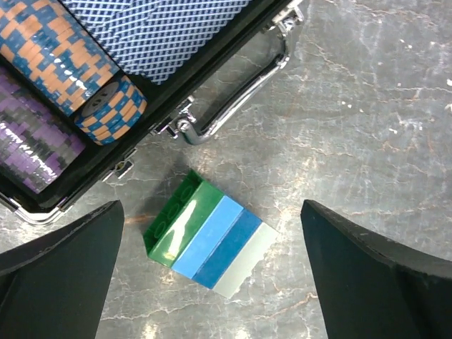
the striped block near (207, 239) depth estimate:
22 cm
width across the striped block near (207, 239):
8 cm
